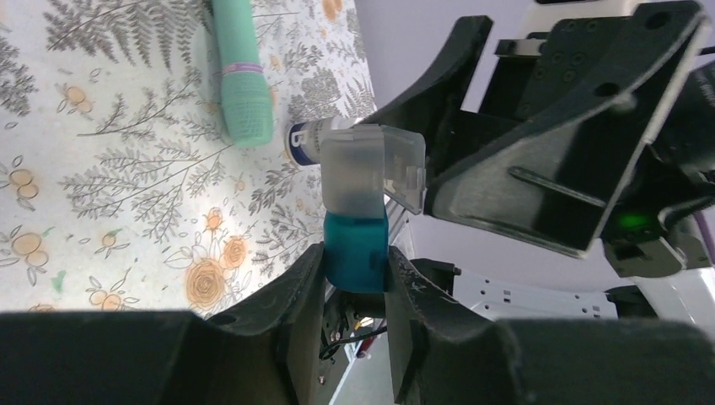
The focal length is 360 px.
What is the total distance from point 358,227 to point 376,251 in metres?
0.01

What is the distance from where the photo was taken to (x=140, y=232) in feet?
0.84

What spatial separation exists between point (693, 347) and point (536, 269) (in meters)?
0.81

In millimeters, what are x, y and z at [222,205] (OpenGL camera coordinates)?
(-125, 1, -329)

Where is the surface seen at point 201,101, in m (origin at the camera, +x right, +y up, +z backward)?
(-0.137, 0.091, -0.315)

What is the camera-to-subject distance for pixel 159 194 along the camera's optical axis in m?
0.27

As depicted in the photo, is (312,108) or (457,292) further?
(312,108)

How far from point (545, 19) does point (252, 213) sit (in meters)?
0.29

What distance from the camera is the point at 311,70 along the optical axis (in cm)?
48.9

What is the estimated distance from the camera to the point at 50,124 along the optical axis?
21.2 centimetres

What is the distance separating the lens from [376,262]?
0.13m

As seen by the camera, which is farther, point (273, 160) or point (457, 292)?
point (457, 292)

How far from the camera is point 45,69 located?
0.21 metres

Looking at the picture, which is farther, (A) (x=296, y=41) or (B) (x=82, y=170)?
(A) (x=296, y=41)

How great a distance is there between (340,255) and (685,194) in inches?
9.15

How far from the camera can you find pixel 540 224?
15.2 cm

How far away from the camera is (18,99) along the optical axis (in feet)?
0.66

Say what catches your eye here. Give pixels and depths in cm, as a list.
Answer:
- teal cube box (356,240): 12.5 cm
